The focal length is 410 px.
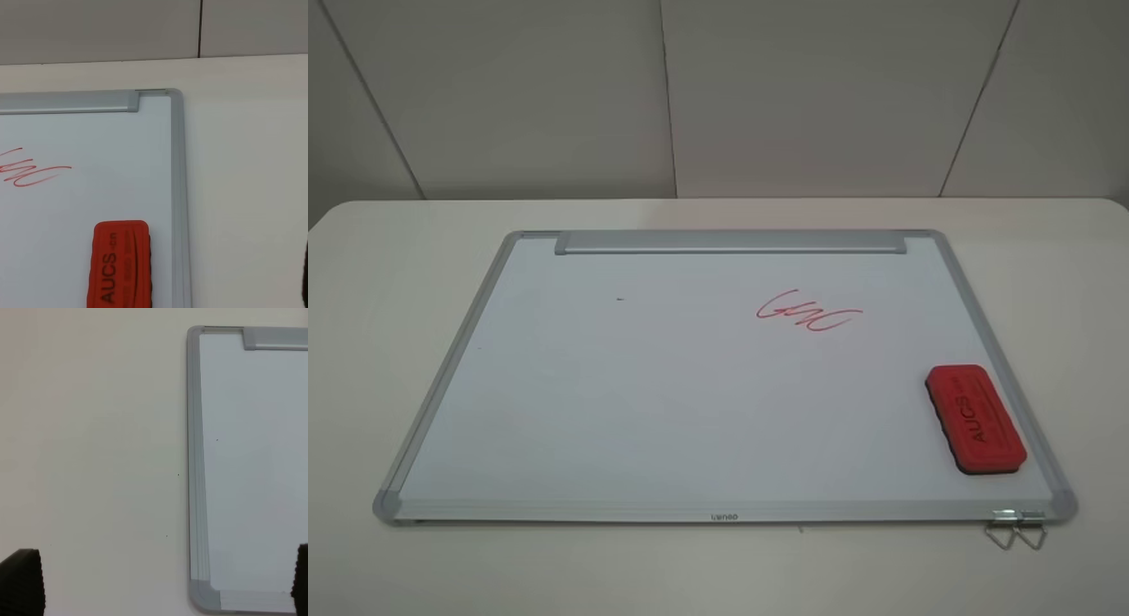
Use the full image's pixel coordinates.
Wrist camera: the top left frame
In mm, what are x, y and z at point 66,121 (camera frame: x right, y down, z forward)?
(-118, -43, 553)

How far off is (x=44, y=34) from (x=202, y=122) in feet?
0.930

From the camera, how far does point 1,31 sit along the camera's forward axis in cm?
63.0

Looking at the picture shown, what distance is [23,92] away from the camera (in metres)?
0.602

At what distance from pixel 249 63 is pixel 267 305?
1.239ft

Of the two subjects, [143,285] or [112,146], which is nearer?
[143,285]

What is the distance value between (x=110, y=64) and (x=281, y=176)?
32.0 cm

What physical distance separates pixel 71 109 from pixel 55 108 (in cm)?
2.3

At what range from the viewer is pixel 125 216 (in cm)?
44.6

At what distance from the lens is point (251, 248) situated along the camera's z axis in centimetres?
41.8

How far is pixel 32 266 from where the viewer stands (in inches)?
16.05

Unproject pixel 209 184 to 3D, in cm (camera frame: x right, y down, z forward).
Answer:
(6.3, 3.5, 47.6)

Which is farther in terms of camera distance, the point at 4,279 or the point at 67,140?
the point at 67,140

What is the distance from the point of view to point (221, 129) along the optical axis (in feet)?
1.767

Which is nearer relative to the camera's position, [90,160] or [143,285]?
[143,285]

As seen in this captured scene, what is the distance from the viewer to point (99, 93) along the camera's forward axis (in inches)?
23.28

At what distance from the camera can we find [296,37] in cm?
63.8
